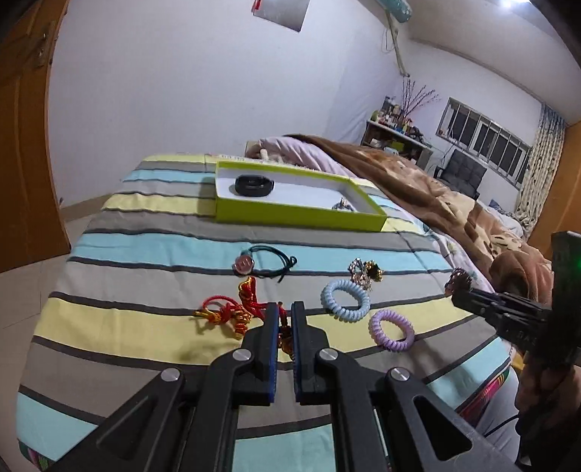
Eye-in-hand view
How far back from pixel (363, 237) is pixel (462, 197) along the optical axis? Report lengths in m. Around 0.607 meters deeper.
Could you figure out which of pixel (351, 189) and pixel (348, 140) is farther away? I think pixel (348, 140).
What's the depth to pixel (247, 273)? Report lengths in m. It's roughly 0.230 meters from the lens.
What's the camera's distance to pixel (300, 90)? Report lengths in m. I'd say 1.487 meters.
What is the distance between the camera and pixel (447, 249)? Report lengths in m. About 0.537 meters from the camera.
